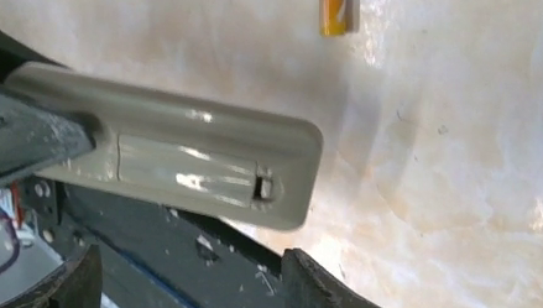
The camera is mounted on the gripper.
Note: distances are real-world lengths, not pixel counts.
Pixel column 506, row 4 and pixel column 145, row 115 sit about 12.8 cm from each other.
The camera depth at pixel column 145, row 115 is 20.0 cm.
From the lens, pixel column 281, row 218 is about 20.6 cm away.
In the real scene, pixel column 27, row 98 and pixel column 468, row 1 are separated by 16.1 cm, point to point.
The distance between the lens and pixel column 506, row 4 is 18.3 cm.
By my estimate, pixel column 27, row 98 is 19.6 cm from the camera.
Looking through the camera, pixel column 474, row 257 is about 21.2 cm away.
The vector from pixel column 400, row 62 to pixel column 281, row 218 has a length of 7.4 cm.
